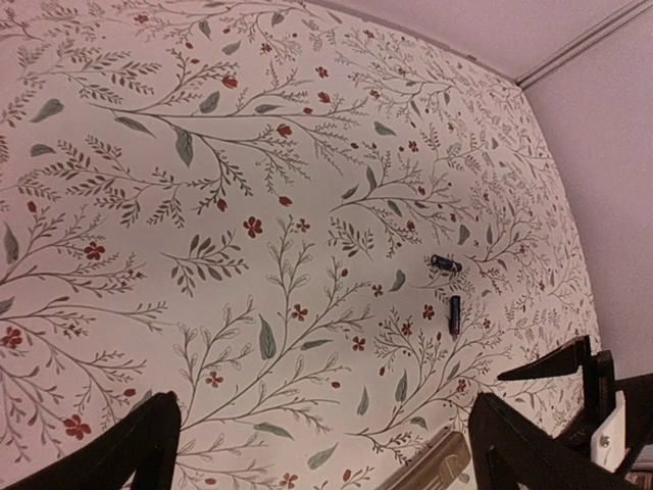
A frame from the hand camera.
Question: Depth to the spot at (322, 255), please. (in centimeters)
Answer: 30.5 cm

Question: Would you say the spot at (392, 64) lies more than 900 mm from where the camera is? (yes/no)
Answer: No

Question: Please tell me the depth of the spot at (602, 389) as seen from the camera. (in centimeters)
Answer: 18.1 cm

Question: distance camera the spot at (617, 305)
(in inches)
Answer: 23.2 in

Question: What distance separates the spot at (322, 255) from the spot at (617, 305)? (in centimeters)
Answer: 74.2 cm

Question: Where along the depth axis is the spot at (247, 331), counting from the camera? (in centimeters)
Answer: 25.4 cm

